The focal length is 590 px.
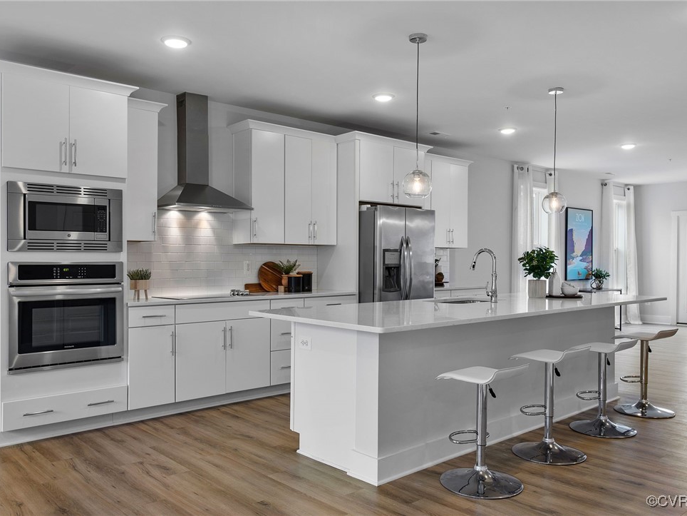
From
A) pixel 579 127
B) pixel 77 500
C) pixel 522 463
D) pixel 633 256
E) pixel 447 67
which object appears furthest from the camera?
pixel 633 256

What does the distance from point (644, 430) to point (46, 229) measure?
447 centimetres

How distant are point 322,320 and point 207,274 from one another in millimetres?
2474

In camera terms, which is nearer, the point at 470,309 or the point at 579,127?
the point at 470,309

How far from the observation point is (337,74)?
468cm

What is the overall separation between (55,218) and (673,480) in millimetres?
4165

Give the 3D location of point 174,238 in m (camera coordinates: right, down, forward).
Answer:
(-1.49, -0.17, 5.20)

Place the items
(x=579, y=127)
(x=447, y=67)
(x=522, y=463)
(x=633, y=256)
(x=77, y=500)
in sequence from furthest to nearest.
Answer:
(x=633, y=256)
(x=579, y=127)
(x=447, y=67)
(x=522, y=463)
(x=77, y=500)

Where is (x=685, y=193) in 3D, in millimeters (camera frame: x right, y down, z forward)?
(6292, -1181, 10937)

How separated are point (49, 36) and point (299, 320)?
252cm

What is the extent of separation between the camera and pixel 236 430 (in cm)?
423

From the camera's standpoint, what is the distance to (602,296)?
210 inches

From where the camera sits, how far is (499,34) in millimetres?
3822

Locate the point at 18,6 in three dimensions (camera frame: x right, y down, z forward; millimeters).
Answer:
(-1889, -1460, 3399)

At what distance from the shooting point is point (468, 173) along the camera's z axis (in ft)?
26.3

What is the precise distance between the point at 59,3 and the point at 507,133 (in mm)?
4938

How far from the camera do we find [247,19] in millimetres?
3595

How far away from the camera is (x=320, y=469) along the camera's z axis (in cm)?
345

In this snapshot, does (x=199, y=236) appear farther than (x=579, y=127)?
No

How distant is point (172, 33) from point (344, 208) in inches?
104

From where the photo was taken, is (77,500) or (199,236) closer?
(77,500)

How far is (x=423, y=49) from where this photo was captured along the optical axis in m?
4.09

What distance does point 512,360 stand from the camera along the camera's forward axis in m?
4.25
